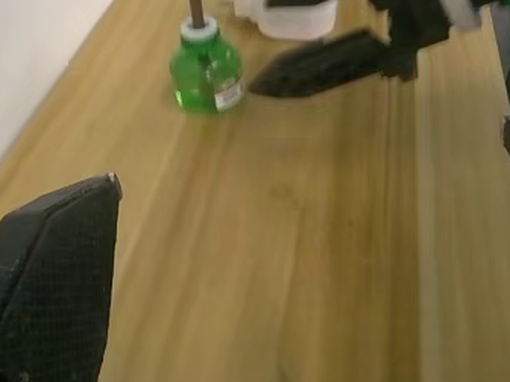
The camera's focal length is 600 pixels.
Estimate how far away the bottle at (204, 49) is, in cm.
36.4
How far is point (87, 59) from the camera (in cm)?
43.4
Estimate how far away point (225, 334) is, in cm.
25.6
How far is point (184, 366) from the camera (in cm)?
24.5
